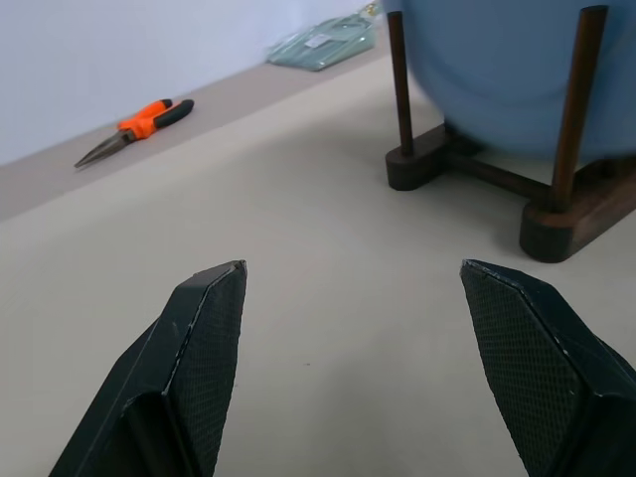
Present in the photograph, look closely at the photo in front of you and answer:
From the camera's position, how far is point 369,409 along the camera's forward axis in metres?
0.113

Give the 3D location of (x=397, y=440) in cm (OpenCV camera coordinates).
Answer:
(2.0, 5.2, 10.0)

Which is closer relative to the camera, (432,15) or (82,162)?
(432,15)

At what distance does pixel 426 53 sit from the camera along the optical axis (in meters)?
0.201

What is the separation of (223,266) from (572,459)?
7.9cm

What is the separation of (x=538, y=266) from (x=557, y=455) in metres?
0.127

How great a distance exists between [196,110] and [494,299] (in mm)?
489

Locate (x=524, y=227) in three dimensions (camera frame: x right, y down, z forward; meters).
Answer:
(0.093, -0.006, 0.177)

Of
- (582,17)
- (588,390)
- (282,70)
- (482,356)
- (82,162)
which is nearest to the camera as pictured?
(588,390)

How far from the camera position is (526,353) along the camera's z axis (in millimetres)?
72

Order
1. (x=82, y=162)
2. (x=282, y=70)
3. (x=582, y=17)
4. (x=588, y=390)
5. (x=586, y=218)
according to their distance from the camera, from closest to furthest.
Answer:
(x=588, y=390)
(x=582, y=17)
(x=586, y=218)
(x=82, y=162)
(x=282, y=70)

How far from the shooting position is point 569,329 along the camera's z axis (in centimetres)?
6.7

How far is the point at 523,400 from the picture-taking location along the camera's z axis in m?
0.074

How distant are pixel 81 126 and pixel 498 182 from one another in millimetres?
526

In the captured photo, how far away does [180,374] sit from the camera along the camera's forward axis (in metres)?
0.061

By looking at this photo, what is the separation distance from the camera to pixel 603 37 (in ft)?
0.427

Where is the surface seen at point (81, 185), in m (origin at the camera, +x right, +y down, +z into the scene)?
(-0.226, -0.053, 0.372)

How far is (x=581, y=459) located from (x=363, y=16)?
634 millimetres

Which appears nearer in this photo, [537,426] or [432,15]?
[537,426]

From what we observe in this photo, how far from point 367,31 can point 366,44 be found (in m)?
0.019

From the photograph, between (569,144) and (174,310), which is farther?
(569,144)

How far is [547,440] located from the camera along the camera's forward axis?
0.066 metres

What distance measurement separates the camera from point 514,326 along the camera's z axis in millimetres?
77
